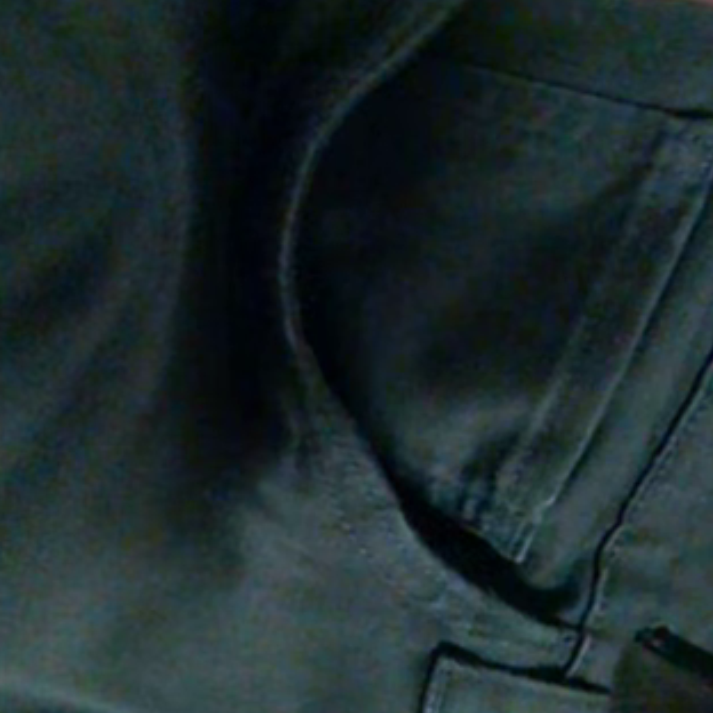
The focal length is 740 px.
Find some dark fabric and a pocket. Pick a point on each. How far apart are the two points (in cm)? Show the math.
Dark fabric: pixel (254, 350), depth ≈ 13.7 cm
Pocket: pixel (508, 202), depth ≈ 12.6 cm
Difference across the image ≈ 5.0 cm
Depth difference = 13.7 - 12.6 = 1.1 cm
Total distance = sqrt(difference across the image^2 + depth difference^2) = sqrt(5.0^2 + 1.1^2) = 5.1 cm
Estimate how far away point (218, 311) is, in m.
0.139
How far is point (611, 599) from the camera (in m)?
0.134
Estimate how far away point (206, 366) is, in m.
0.141
